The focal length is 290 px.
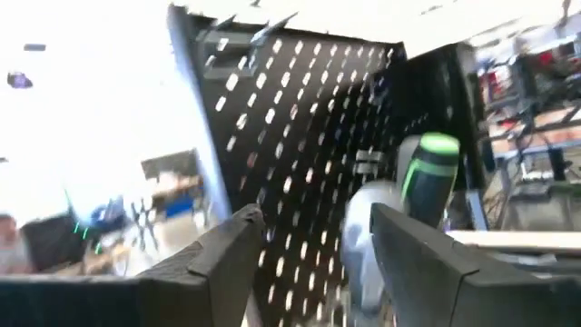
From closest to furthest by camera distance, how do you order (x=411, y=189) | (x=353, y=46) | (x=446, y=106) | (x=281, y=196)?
(x=411, y=189), (x=281, y=196), (x=446, y=106), (x=353, y=46)

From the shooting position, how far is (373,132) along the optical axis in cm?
31.0

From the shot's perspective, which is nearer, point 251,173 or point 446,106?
point 251,173

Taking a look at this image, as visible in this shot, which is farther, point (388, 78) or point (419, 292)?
point (388, 78)

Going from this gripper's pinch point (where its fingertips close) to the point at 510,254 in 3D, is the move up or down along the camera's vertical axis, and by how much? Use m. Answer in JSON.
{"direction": "down", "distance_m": 0.157}

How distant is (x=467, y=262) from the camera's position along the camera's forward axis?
0.208 feet

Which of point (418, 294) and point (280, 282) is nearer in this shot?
point (418, 294)

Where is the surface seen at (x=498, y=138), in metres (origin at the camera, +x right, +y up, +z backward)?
(1.142, 0.152, -1.611)

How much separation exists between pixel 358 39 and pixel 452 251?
0.288 meters

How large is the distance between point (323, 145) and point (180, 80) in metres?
0.129

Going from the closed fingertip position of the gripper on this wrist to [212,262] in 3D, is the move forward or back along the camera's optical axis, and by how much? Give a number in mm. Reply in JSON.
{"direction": "back", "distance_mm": 47}

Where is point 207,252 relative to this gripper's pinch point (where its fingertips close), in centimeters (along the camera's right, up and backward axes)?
(-2.9, -0.1, 4.3)

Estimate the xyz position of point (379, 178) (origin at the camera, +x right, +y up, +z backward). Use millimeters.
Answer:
(89, -13, -303)

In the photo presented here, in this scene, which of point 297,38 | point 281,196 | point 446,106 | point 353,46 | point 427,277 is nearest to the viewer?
point 427,277

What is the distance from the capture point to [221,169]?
0.582 ft

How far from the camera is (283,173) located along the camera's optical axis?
215mm

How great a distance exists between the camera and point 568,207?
206.9 cm

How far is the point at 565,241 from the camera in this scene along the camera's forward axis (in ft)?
1.902

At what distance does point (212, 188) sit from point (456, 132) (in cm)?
22.5

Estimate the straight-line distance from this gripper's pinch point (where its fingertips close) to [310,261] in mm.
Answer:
124

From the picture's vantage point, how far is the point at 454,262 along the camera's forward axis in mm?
64

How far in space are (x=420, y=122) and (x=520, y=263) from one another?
1.470 ft

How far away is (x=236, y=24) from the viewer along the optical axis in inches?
7.43

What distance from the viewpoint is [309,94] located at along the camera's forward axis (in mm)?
246

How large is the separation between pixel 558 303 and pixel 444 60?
0.857 feet

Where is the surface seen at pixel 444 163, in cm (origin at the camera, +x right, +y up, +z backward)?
(8.9, 0.2, -17.1)

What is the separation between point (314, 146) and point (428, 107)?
0.126 meters
